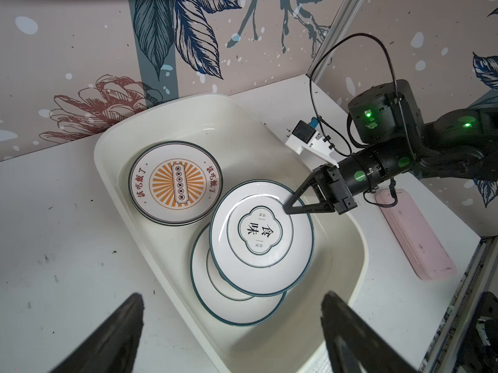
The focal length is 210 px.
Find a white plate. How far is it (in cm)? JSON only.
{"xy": [261, 239], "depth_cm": 37.3}
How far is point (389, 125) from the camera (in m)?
0.272
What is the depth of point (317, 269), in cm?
41.8
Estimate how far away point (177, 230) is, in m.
0.400
